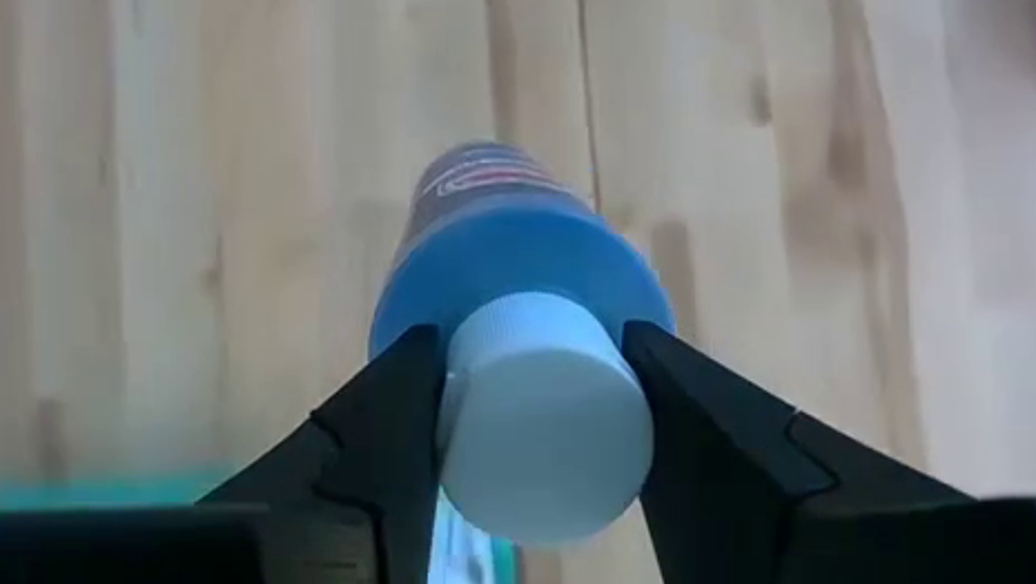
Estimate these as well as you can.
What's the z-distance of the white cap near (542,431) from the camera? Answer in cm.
8.8cm

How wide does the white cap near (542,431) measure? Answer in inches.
1.0in

